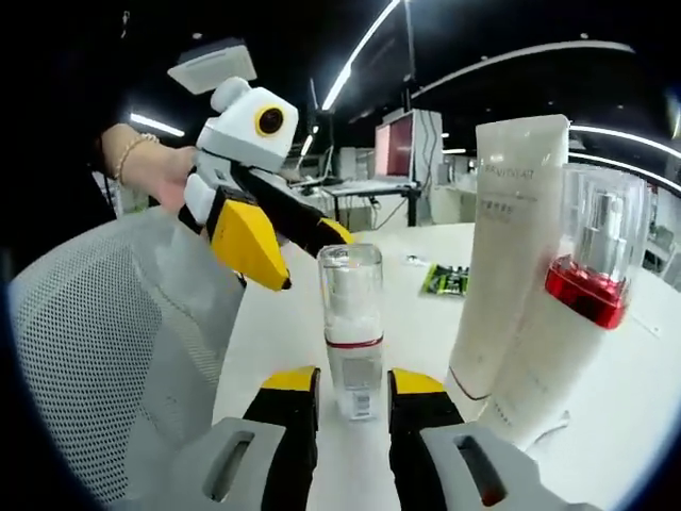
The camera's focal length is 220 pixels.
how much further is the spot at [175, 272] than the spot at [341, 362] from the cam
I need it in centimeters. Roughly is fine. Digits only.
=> 10
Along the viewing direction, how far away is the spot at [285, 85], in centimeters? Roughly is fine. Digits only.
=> 273
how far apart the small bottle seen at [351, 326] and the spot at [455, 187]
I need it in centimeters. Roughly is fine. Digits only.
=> 373
